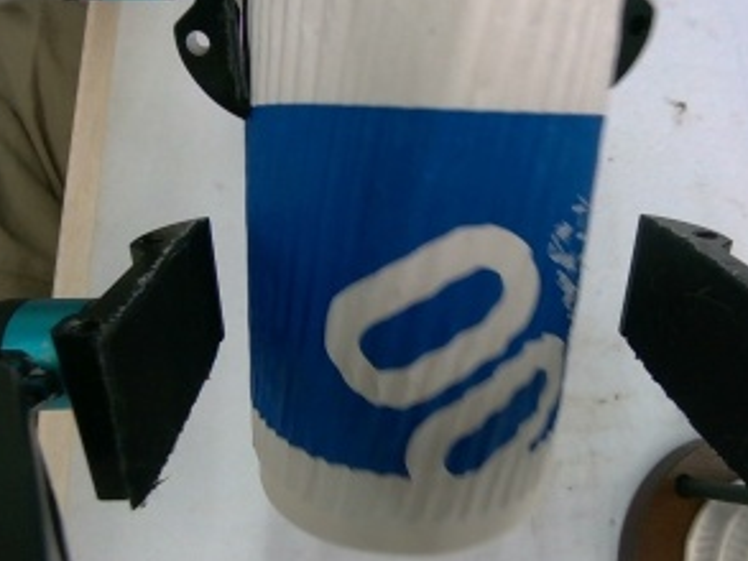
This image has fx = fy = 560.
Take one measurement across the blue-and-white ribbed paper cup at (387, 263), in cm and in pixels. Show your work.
True span ~ 4.7 cm
Edges: (248, 263), (578, 263)
Apparent span = 578 - 248 = 330 px
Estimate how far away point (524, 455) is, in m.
0.087
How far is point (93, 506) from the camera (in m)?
0.185
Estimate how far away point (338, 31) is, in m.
0.063
